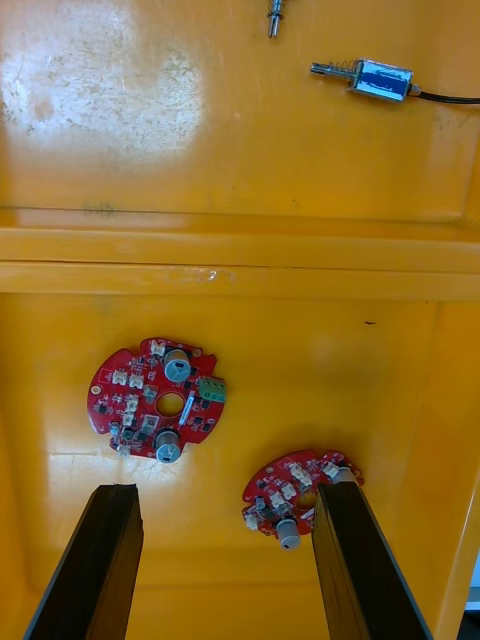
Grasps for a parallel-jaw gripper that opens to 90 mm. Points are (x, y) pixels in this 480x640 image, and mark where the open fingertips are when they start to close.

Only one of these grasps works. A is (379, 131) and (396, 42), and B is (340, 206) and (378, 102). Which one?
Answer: A

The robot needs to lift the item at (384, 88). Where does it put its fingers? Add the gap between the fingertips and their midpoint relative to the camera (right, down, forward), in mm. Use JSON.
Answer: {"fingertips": [[346, 116], [365, 43]], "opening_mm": 38, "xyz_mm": [70, -129, 219]}

